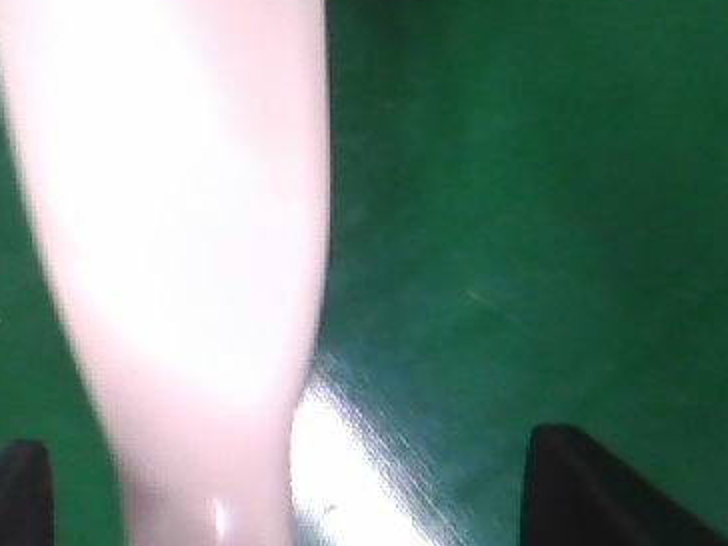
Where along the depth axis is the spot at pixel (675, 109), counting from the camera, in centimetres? Maybe 18.7 centimetres.
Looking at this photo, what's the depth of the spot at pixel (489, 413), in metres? It's 0.205 metres away.
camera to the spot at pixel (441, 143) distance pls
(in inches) About 7.2 inches.
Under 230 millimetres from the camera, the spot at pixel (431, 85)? Yes
